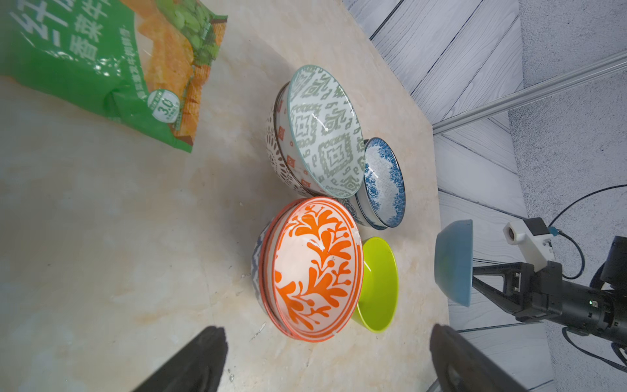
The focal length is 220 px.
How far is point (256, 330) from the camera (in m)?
0.211
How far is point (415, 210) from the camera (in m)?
0.575
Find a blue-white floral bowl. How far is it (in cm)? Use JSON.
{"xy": [384, 181], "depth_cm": 33.7}
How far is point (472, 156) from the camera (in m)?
0.725
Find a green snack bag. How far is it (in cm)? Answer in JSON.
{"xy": [122, 57], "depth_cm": 13.1}
